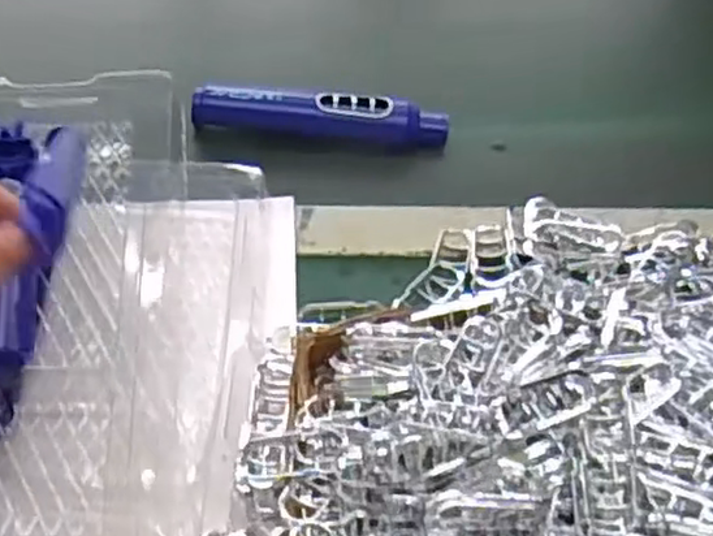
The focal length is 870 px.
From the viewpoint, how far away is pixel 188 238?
52.7cm

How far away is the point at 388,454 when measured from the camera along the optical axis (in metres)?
0.40

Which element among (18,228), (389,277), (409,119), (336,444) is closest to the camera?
(18,228)

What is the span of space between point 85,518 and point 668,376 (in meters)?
0.28

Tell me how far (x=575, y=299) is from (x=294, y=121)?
0.754ft

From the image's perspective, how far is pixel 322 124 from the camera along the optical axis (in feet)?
1.92

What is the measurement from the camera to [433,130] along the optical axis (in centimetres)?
58.7

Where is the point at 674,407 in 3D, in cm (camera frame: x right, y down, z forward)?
(14.6, 6.5, 41.3)

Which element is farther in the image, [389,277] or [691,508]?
[389,277]

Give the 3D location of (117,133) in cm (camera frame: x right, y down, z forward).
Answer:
(-15.0, -8.4, 53.2)

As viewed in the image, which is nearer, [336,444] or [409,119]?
[336,444]

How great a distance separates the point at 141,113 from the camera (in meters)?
0.53

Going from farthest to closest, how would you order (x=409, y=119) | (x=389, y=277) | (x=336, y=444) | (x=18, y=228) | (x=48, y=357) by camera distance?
(x=409, y=119), (x=389, y=277), (x=48, y=357), (x=336, y=444), (x=18, y=228)

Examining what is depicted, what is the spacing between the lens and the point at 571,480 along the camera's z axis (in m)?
0.38

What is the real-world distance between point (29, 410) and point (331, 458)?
160 millimetres

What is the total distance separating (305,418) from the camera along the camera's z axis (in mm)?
422

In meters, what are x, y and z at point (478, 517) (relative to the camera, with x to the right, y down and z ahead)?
(0.052, 0.108, 0.381)

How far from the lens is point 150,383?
18.09 inches

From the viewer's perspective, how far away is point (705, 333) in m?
0.44

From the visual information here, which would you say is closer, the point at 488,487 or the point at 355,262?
the point at 488,487

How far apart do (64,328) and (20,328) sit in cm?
2.4

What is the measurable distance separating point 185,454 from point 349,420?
3.55 inches

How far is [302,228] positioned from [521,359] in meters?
0.18
